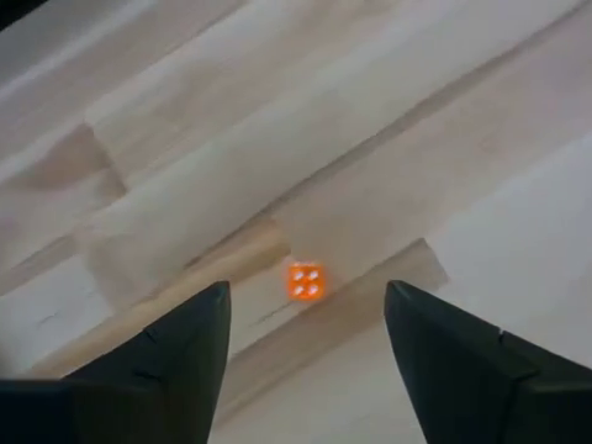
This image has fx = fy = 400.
Question: Camera distance of the surface at x=109, y=250? Round it. Spell it out.
Answer: Seven inches.

Question: how far the tiny orange die at x=306, y=283 from the surface at x=512, y=329
Round it. Spell it out.
Answer: Four inches.

Question: the depth at the surface at x=527, y=159? Round it. Spell it out.
Answer: Seven inches.

Question: How far back from the lens is the tiny orange die at x=306, y=283? Round it. Spell it out.
Answer: Seven inches.

Question: Which is nearer in depth, the surface at x=184, y=386 or the surface at x=514, y=246?
Answer: The surface at x=184, y=386.

